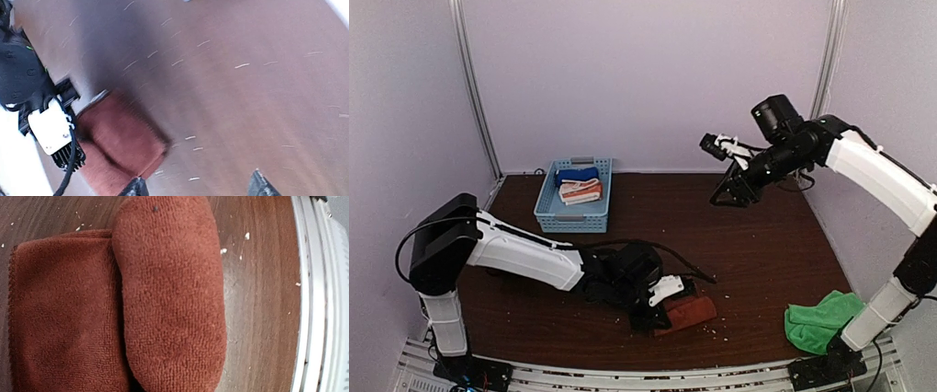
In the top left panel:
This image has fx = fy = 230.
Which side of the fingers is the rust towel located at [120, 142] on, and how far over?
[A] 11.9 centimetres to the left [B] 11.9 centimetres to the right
A
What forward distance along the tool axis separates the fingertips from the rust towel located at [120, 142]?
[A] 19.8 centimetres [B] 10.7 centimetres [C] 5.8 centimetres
A
